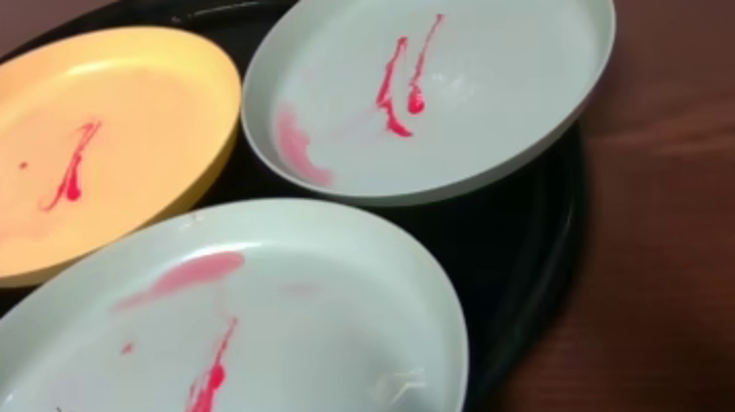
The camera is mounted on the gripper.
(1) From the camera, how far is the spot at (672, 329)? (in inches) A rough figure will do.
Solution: around 9 in
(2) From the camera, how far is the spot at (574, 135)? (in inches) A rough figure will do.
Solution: around 12 in
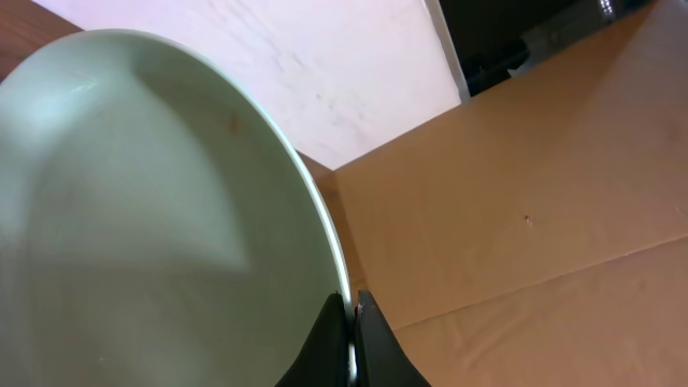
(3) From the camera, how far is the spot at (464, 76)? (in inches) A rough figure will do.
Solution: around 30 in
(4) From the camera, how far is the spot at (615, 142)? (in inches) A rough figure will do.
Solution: around 25 in
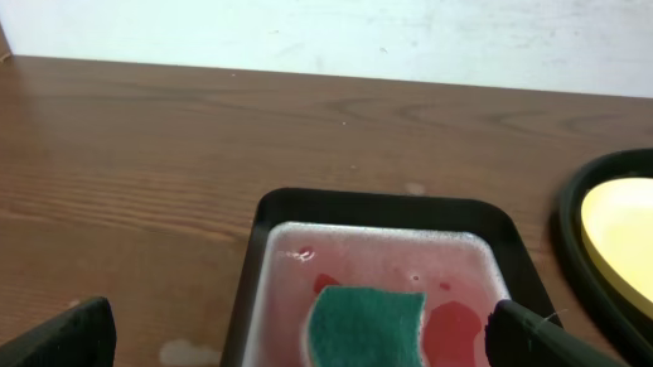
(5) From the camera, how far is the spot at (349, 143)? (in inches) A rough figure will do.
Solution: around 18 in
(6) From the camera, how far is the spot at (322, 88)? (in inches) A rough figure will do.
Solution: around 22 in
